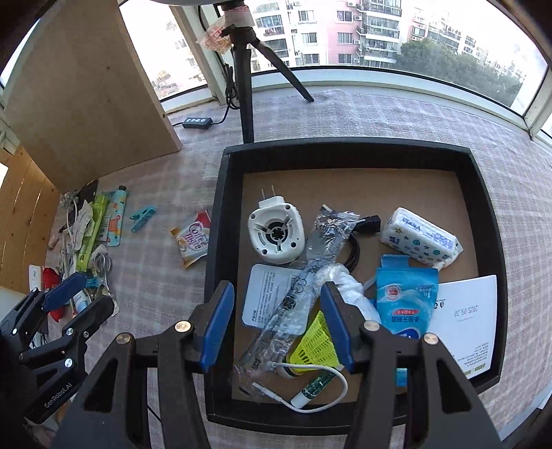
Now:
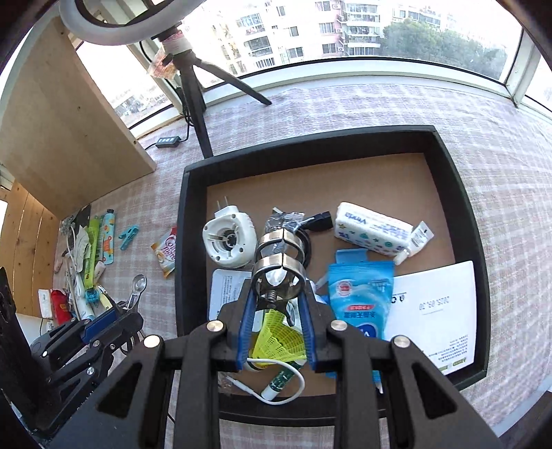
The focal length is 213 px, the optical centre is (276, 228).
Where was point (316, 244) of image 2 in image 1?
[362, 247]
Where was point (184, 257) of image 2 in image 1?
[219, 246]
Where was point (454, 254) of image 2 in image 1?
[478, 268]
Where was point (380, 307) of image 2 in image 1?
[424, 312]
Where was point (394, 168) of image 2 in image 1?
[431, 182]
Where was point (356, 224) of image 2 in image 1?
[412, 230]
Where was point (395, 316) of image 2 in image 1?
[436, 321]
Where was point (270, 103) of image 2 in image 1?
[312, 100]
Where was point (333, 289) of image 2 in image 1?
[381, 293]
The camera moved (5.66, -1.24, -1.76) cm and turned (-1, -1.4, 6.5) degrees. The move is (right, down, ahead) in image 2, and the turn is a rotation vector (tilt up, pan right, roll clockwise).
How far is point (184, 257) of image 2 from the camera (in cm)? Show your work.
Match in image 1: (219, 246)
Lens distortion: too large to triangulate
Depth by eye ≈ 23.2 cm
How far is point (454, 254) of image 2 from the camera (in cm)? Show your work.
Match in image 1: (478, 268)
Lens distortion: too large to triangulate
Depth by eye ≈ 20.0 cm
